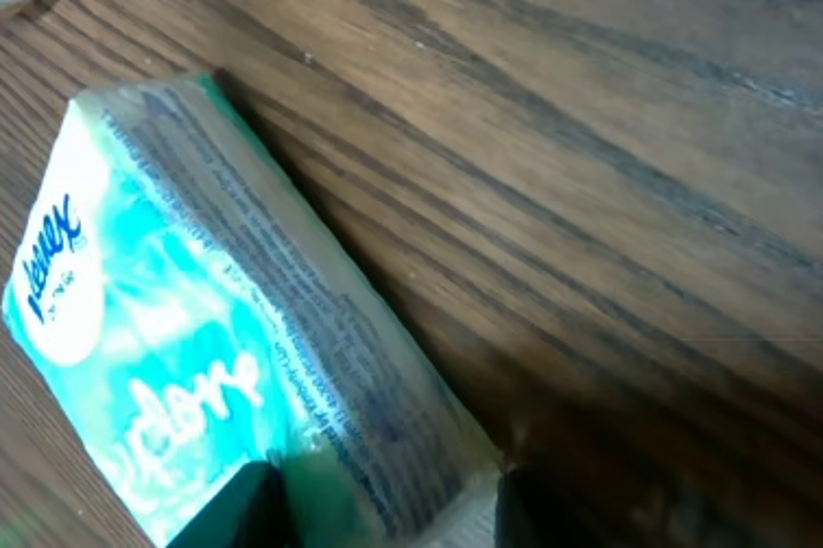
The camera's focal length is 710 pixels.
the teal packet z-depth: 9 cm.
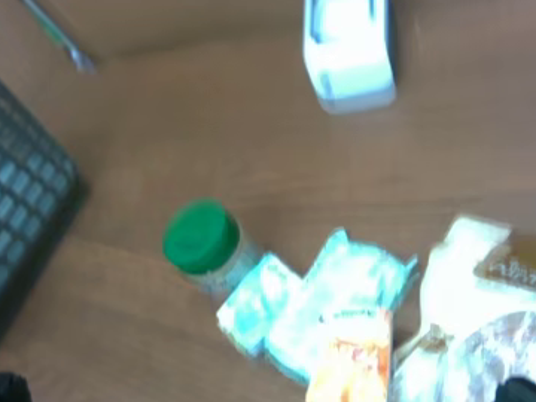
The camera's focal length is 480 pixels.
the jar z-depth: 40 cm.
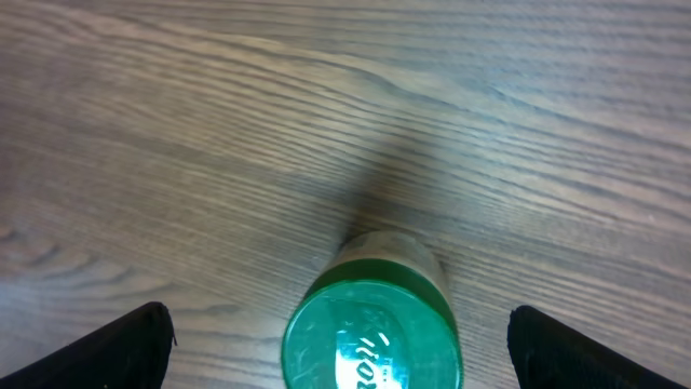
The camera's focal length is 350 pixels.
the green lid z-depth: 11 cm.
